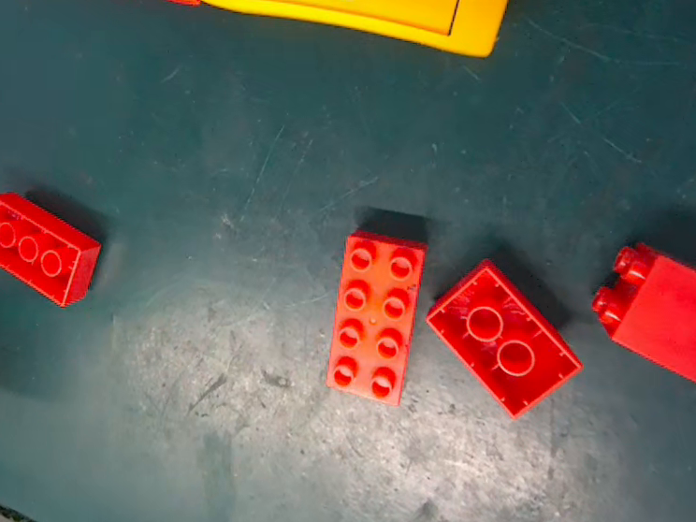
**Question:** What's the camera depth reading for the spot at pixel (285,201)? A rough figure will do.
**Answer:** Roughly 29 centimetres

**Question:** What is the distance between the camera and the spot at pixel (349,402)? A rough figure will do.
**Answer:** Roughly 30 centimetres

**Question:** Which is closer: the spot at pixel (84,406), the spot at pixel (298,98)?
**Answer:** The spot at pixel (298,98)

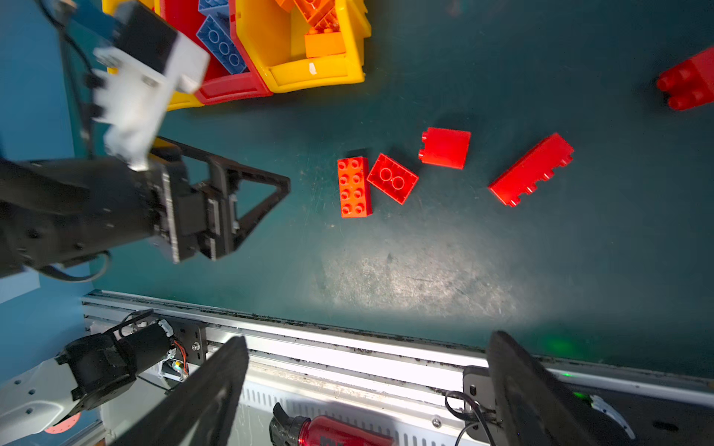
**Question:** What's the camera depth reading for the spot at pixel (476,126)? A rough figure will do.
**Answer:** Roughly 25 centimetres

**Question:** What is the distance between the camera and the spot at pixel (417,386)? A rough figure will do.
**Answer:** Roughly 29 centimetres

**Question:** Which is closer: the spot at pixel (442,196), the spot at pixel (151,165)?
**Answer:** The spot at pixel (151,165)

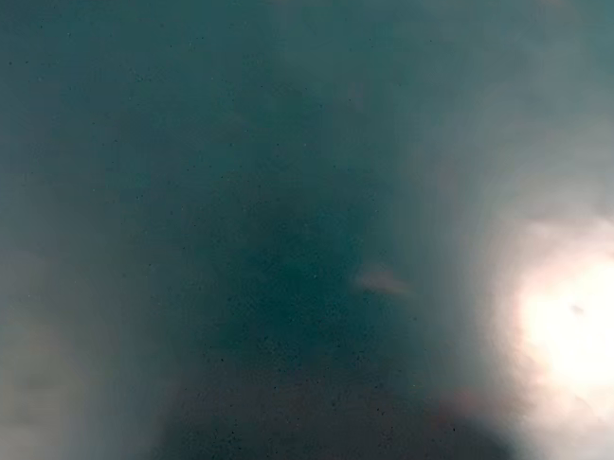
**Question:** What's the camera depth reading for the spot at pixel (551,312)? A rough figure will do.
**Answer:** Roughly 9 centimetres

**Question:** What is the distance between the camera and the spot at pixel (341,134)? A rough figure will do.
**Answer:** Roughly 8 centimetres

